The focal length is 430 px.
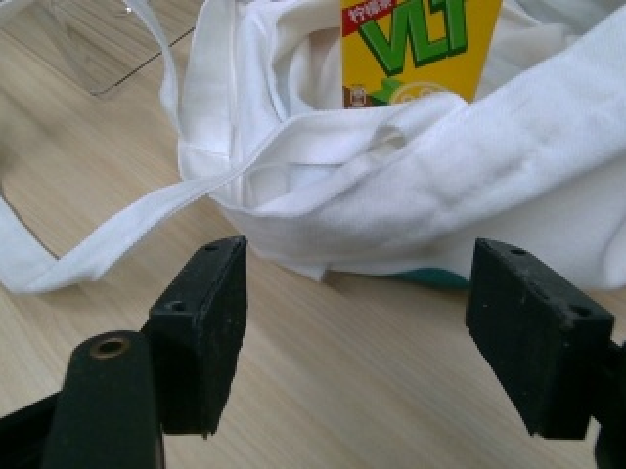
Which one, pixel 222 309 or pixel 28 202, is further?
pixel 28 202

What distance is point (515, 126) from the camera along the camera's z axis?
0.126 m

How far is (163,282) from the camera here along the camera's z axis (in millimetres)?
199

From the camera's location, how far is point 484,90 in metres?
0.232

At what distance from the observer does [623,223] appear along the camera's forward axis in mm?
134

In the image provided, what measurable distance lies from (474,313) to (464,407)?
75mm

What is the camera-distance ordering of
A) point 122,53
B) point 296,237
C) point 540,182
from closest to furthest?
point 540,182
point 296,237
point 122,53

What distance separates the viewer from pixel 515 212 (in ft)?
0.450

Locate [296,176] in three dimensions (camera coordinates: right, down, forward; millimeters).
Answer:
(-7, -25, 187)

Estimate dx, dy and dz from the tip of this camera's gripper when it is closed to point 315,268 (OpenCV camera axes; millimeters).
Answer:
(-8, 5, 57)

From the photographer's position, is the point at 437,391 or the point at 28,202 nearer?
the point at 437,391

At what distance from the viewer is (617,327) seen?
0.165 meters

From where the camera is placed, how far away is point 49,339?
19.3 centimetres

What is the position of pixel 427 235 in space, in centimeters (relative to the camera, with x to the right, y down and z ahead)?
(3.7, 0.0, 13.8)

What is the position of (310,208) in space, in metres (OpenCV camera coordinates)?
(-0.001, -0.009, 0.139)

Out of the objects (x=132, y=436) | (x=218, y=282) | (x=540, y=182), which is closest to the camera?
(x=132, y=436)

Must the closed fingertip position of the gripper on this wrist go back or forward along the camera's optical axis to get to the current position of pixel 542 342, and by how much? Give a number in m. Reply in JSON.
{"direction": "back", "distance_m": 0.039}

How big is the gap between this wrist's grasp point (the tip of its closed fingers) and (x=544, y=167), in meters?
0.066

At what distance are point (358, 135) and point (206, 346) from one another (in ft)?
0.393

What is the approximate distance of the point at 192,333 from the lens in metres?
0.068

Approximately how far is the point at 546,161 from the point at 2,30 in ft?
1.237

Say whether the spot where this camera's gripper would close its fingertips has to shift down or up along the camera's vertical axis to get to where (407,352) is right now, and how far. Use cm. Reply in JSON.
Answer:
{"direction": "down", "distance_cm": 3.9}

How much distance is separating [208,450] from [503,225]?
5.37 inches

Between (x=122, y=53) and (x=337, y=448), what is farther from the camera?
(x=122, y=53)

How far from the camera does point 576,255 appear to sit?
0.462ft

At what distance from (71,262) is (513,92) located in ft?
0.581

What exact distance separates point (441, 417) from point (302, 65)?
18.0cm
